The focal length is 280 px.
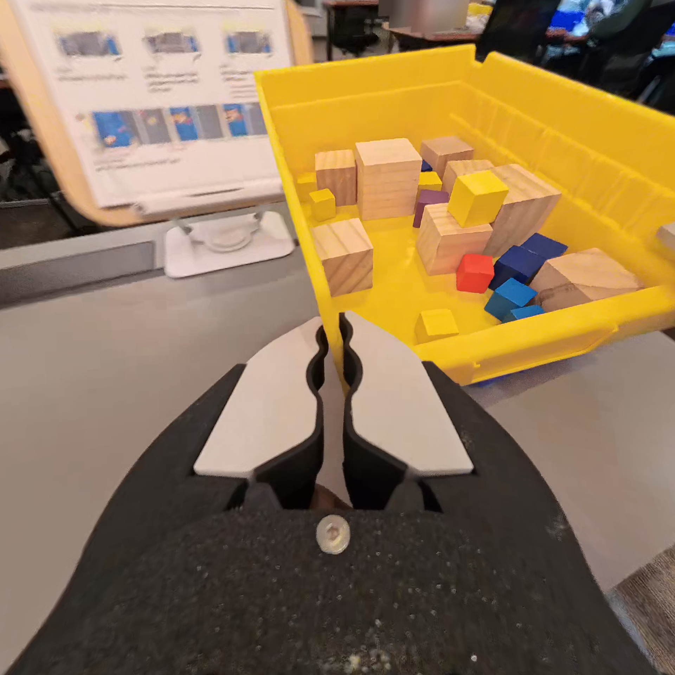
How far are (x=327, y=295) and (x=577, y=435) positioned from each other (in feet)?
1.21

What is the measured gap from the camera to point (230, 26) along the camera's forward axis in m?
0.35

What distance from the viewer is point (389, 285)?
225 mm

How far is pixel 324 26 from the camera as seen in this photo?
189.85 inches

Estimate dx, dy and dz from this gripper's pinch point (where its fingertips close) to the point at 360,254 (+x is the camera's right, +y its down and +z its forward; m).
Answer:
(0.017, -0.047, 0.051)

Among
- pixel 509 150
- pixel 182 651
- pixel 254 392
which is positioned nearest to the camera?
pixel 182 651

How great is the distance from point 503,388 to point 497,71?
323 mm

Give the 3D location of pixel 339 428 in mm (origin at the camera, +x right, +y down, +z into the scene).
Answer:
(2, 104, 325)

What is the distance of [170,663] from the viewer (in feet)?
0.12

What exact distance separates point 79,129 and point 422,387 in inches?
19.24

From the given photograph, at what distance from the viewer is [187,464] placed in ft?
0.21

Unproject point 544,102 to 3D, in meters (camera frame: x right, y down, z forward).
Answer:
(0.155, -0.175, 0.211)

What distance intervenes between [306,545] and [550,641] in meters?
0.04

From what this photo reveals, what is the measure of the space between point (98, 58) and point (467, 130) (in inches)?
16.46

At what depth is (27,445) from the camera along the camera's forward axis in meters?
0.31

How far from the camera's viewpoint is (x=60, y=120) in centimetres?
32.7

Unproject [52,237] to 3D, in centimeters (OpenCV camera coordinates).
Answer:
(-173.8, -60.7, 172.5)

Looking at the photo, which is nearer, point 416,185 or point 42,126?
point 416,185

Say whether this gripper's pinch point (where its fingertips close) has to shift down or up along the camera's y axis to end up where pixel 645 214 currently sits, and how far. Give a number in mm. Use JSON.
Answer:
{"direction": "up", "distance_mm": 63}

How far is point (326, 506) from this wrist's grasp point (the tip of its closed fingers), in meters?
0.20

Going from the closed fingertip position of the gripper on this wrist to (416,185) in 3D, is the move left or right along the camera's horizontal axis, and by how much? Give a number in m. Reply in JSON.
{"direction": "right", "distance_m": 0.071}

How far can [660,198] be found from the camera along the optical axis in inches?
6.28

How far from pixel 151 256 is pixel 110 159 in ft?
0.63

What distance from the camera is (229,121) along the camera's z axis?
378 mm

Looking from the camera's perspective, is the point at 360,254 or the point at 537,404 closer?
the point at 360,254

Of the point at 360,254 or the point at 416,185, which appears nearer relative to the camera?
the point at 360,254

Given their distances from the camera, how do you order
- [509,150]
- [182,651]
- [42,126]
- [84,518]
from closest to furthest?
[182,651] → [509,150] → [84,518] → [42,126]
